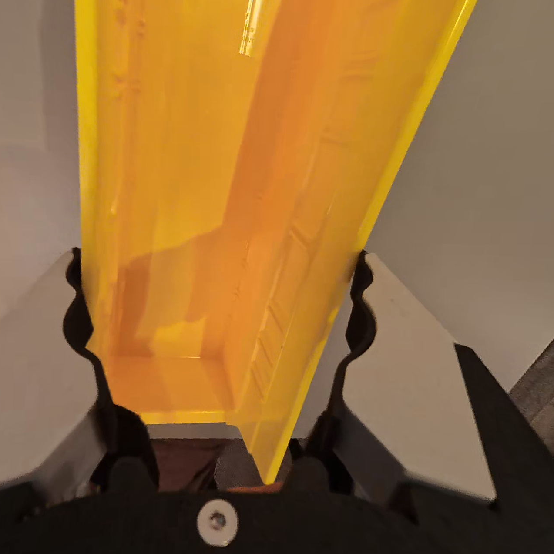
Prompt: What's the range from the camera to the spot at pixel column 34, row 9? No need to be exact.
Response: About 196 millimetres

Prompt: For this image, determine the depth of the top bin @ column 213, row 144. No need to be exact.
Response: About 203 millimetres

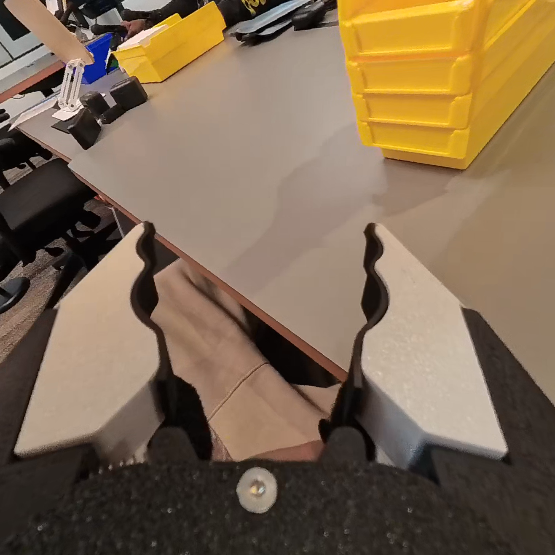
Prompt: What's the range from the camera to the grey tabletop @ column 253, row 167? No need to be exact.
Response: About 424 millimetres

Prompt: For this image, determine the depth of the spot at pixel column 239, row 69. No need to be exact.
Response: About 714 millimetres

